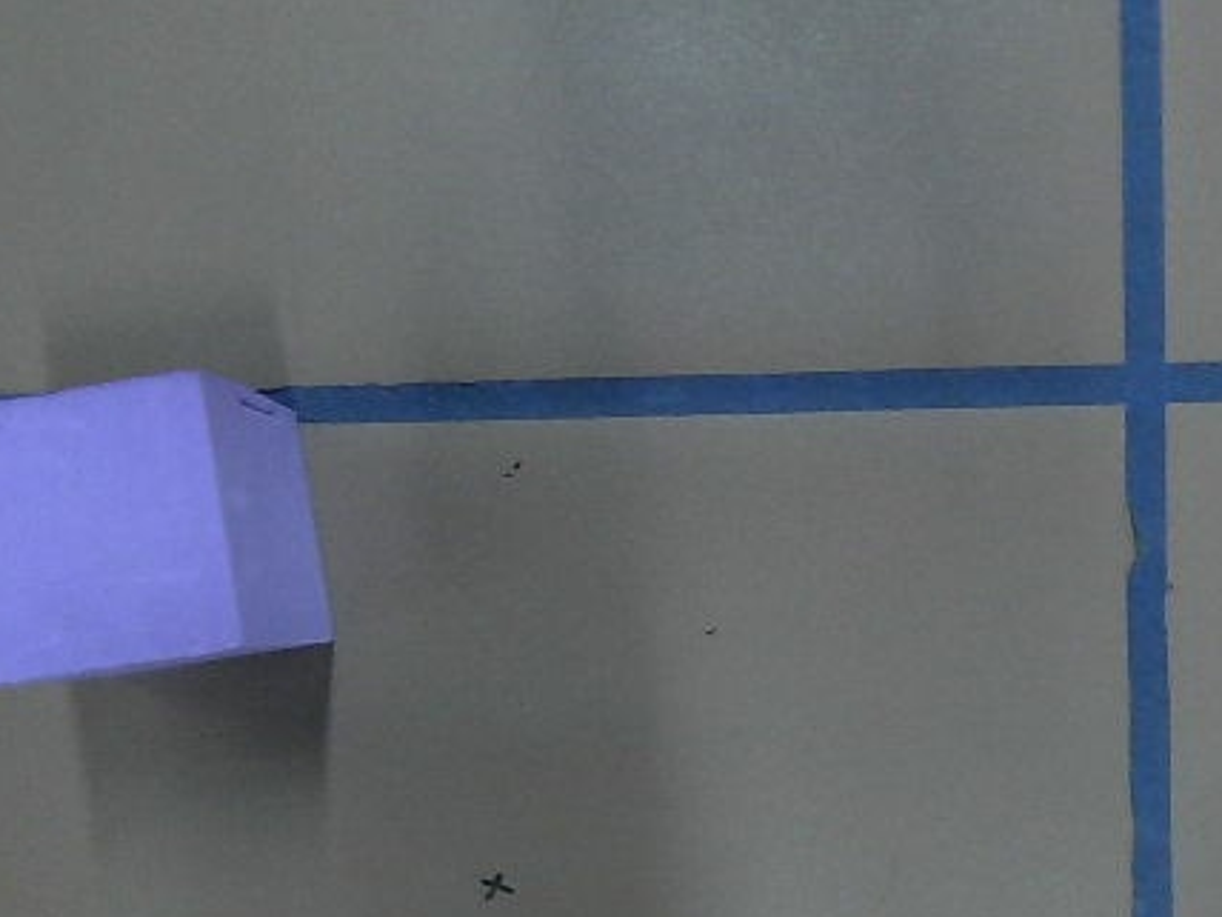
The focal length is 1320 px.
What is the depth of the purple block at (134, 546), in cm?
27.7
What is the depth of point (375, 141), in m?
0.333
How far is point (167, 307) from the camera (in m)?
0.336
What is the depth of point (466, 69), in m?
0.332
